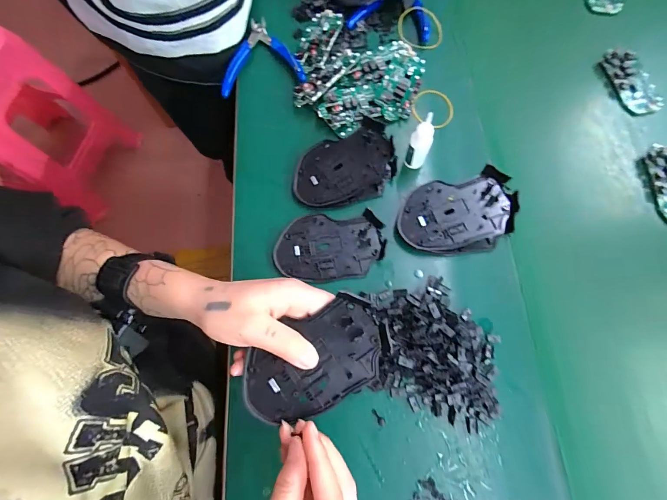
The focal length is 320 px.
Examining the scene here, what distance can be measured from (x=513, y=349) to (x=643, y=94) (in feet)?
1.162

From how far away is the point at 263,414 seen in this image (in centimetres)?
23.9

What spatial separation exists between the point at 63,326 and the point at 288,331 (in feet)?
0.458

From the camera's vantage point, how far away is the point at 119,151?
3.904 ft

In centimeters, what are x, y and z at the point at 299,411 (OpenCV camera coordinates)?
(-2.5, 12.0, 23.8)

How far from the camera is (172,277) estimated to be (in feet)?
0.882

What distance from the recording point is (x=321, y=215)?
0.353 meters

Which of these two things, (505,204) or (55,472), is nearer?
(55,472)

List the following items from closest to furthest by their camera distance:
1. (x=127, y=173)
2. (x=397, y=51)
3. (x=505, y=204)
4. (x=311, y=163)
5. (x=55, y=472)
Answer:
(x=55, y=472)
(x=505, y=204)
(x=311, y=163)
(x=397, y=51)
(x=127, y=173)

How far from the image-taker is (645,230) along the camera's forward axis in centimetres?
36.0

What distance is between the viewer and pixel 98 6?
0.344m

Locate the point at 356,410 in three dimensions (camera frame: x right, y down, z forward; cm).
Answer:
(2.1, 14.9, 29.9)

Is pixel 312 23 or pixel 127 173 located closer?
pixel 312 23

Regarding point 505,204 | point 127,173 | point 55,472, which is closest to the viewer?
point 55,472

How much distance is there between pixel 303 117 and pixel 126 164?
111.7 cm

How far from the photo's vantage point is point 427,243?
329 mm

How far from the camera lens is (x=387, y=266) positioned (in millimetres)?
340

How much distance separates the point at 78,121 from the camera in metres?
1.313

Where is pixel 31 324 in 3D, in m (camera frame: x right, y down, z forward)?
(-0.174, 0.043, 0.185)

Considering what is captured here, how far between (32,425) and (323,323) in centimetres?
17.4

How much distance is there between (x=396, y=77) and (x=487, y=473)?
1.400 ft

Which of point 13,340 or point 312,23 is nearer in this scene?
point 13,340

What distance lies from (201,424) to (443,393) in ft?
0.849
